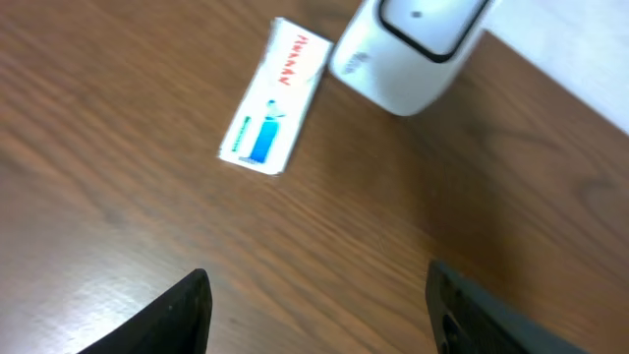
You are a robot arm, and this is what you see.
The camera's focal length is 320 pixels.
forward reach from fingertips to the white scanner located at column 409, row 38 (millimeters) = 188
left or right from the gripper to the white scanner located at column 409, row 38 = right
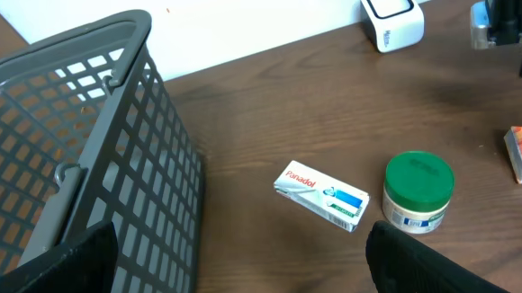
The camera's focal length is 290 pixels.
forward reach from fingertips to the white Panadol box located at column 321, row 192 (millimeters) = 246
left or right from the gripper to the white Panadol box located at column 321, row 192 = right
